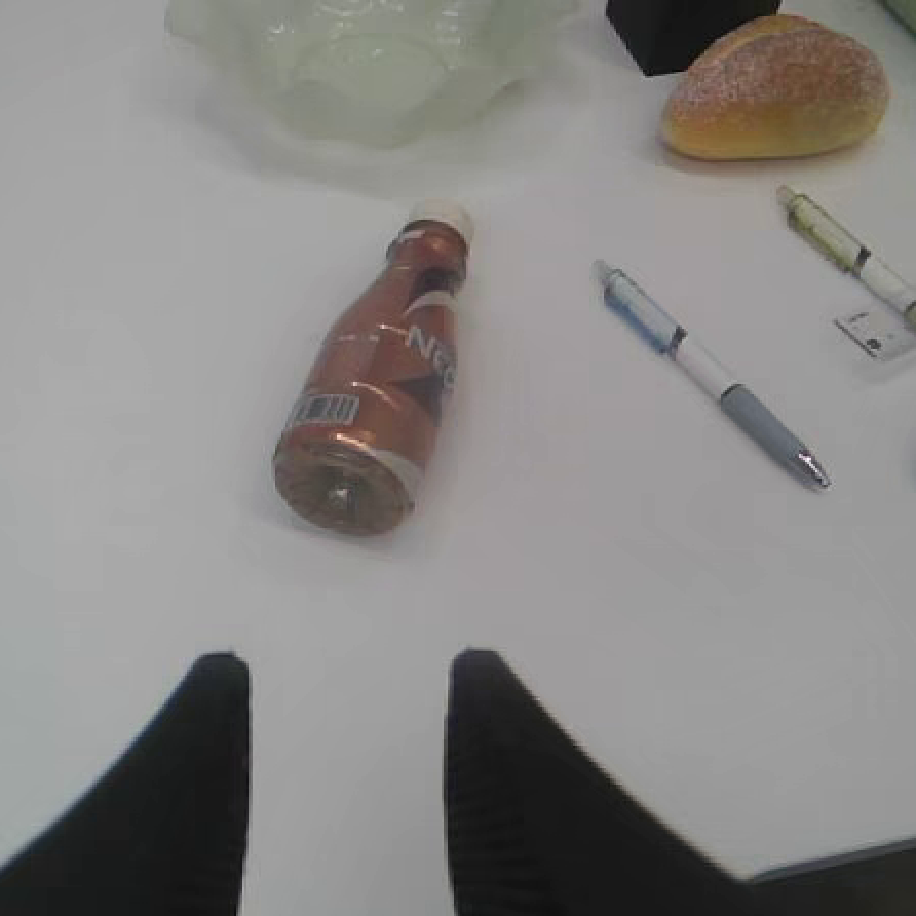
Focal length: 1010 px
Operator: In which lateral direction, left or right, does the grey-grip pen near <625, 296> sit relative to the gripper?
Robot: right
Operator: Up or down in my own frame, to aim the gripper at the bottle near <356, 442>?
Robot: down
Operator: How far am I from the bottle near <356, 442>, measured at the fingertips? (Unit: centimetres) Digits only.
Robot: 24.8
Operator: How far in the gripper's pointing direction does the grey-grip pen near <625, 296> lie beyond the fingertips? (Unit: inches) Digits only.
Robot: 14.4
